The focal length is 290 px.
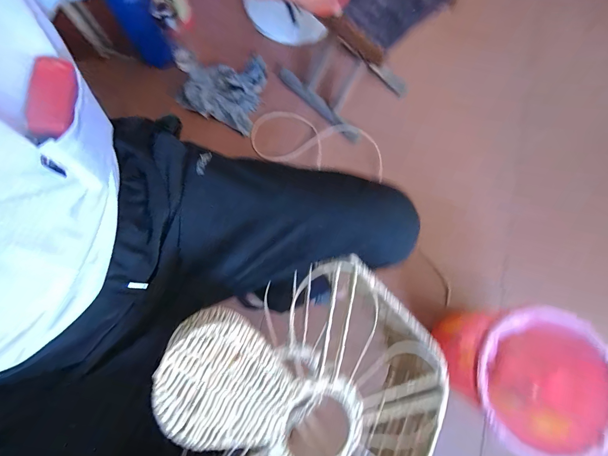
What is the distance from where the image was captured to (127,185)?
1.153 ft

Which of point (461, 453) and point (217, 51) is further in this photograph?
point (217, 51)

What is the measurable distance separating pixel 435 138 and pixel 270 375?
0.699 meters

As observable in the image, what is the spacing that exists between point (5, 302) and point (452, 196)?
92.4cm

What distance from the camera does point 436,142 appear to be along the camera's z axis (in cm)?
75.2

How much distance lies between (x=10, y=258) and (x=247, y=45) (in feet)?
3.295

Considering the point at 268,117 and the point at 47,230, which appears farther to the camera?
the point at 268,117

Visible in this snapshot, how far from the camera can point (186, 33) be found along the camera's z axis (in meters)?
1.005

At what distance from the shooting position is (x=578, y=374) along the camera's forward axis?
0.524 metres

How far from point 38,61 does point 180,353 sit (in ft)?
0.876

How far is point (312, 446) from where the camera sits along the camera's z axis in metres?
0.405

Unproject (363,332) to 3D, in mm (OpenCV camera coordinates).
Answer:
(91, 159, 441)

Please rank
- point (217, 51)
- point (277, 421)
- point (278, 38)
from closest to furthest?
point (277, 421), point (278, 38), point (217, 51)

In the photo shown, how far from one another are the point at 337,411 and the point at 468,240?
69.3cm

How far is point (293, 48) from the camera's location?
94.9 centimetres

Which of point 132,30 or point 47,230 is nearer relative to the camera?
point 47,230

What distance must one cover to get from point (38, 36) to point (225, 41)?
0.947 m

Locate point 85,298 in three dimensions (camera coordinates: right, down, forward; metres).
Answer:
(-0.223, 0.073, 0.297)

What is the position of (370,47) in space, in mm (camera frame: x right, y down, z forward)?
(135, -367, 591)

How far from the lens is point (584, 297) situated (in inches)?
30.22

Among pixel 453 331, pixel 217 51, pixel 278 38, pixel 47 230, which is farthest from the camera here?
pixel 217 51

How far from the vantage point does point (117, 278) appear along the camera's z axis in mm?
320

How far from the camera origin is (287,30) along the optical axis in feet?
2.997
